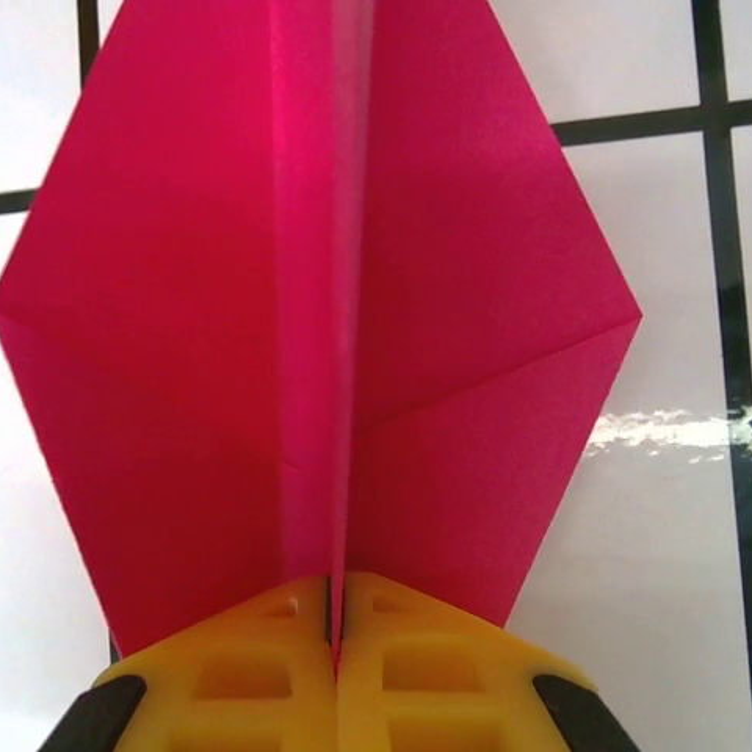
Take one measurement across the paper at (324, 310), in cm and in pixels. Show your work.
Physical size: about 10.2 cm
Edge pixels: (1, 336), (625, 286)
Size in pixels = sqrt((625 - 1)^2 + (336 - 286)^2) = 626 px
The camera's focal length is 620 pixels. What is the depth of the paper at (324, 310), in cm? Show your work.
Distance from the camera = focal length * physical size / size in pixels = 620 * 10.2 / 626 = 10.1 cm
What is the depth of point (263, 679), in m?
0.070
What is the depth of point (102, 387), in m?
0.102
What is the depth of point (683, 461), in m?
0.092
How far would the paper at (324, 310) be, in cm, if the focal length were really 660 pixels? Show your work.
Distance from the camera = focal length * physical size / size in pixels = 660 * 10.2 / 626 = 10.8 cm
